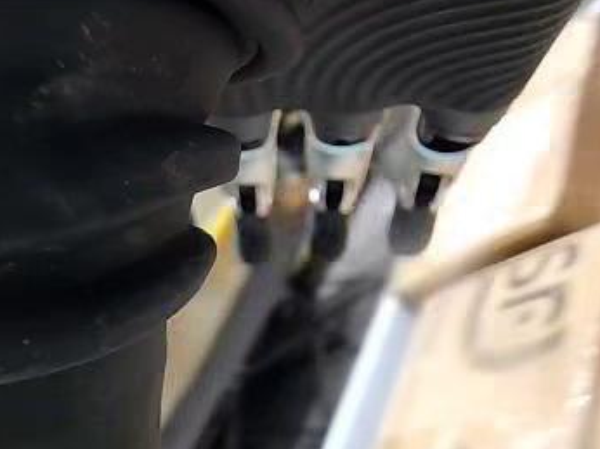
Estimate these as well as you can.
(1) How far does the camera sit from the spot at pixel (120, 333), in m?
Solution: 0.060 m
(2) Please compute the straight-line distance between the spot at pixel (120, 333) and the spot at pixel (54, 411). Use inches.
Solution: 0.7 in
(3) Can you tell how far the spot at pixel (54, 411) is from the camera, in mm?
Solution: 66 mm
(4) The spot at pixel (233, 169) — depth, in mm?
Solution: 73 mm
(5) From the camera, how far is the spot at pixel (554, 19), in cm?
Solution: 8.3 cm
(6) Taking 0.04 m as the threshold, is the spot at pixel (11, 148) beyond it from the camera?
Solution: yep
